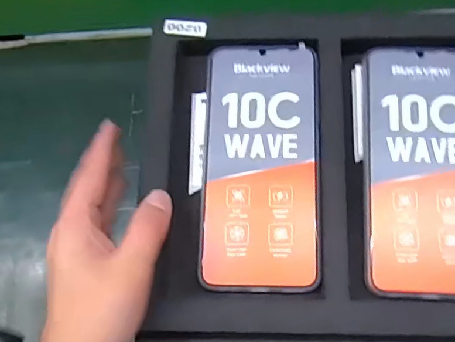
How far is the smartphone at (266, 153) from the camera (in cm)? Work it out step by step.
Opposite edges: (259, 47), (259, 290)
Physical span parallel to the image plane ~ 16.7 cm
Span in the image = 290 - 47 = 243 px
Focal length ~ 440 px
Distance from the camera = focal length * physical span / span in the image = 440 * 16.7 / 243 = 30.2 cm
